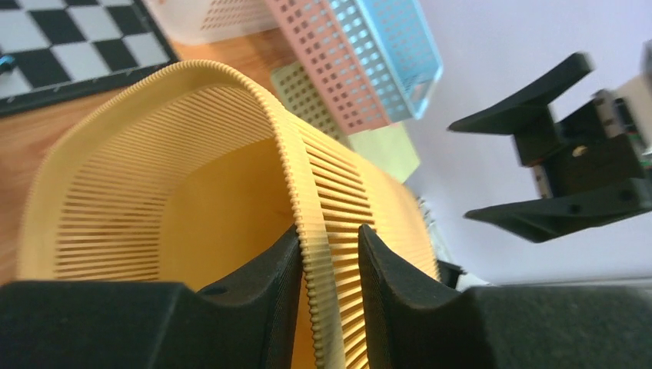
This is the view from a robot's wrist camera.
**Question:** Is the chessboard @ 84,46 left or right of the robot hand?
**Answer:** left

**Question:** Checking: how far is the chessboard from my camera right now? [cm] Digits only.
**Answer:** 33.3

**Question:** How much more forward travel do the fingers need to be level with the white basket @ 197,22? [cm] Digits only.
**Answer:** 36.4

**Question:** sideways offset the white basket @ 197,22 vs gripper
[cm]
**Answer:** 18.4 left

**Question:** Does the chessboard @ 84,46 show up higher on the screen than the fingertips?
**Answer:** yes

